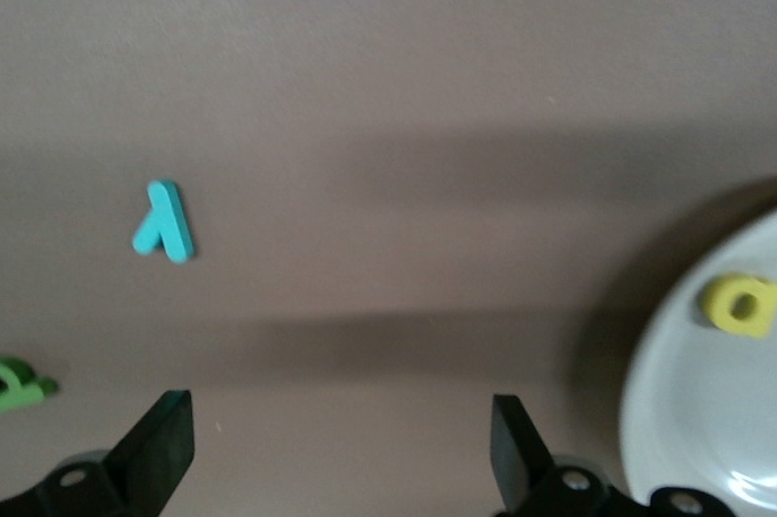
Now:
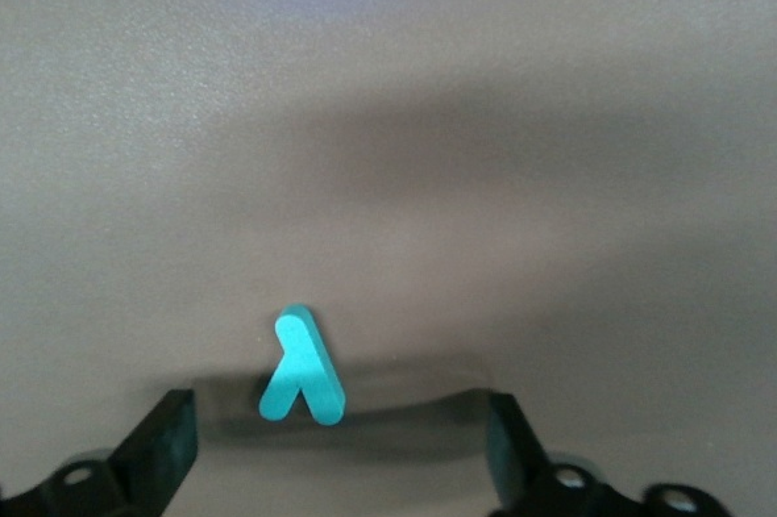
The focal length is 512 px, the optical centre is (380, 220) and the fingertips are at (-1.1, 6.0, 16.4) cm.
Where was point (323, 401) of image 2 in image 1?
[175, 246]
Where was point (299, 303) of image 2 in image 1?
[168, 178]
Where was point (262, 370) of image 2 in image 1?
[136, 216]
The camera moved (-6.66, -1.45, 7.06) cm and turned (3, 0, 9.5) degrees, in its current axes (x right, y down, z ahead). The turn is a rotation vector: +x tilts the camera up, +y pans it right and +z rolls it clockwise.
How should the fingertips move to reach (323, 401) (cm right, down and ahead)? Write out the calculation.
Same point in image 1: (175, 246)
Lens distortion: small
Without the rotation = (175, 246) rotated by (-3, 0, -9.5) degrees = (183, 307)
Disparity in x = 183 − 323 = -140 px
Pixels from centre = 183 − 380 = -197 px
Depth = (focal length × move right − pixels from centre × move ahead) / disparity = (512 × (-6.66) − (-197) × 7.06) / (-140) = (-3409.92 − (-1390.82)) / (-140) = -2019.1 / (-140) = 14.4 cm
Right of the camera = (x − centre x) × depth / focal length = (323 − 380) × 14.4 / 512 = -1.6 cm
Down from the camera = (y − centre y) × depth / focal length = (401 − 220) × 14.4 / 512 = 5.1 cm
Offset = (right, down, depth) − fingertips = (-1.6, 5.1, 14.4) − (-1.1, 6.0, 16.4) = (-0.5, -0.9, -2.0) cm
Between the fingers? maybe
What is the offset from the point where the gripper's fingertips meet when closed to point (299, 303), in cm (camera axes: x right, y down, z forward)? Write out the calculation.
Same point in image 1: (168, 178)
Lens distortion: small
Without the rotation = (168, 178) rotated by (-3, 0, -9.5) degrees = (166, 240)
Disparity in x = 166 − 299 = -133 px
Pixels from centre = 166 − 380 = -214 px
Depth = (focal length × move right − pixels from centre × move ahead) / disparity = (512 × (-6.66) − (-214) × 7.06) / (-133) = (-3409.92 − (-1510.84)) / (-133) = -1899.08 / (-133) = 14.3 cm
Right of the camera = (x − centre x) × depth / focal length = (299 − 380) × 14.3 / 512 = -2.3 cm
Down from the camera = (y − centre y) × depth / focal length = (303 − 220) × 14.3 / 512 = 2.3 cm
Offset = (right, down, depth) − fingertips = (-2.3, 2.3, 14.3) − (-1.1, 6.0, 16.4) = (-1.2, -3.7, -2.1) cm
Between the fingers? no
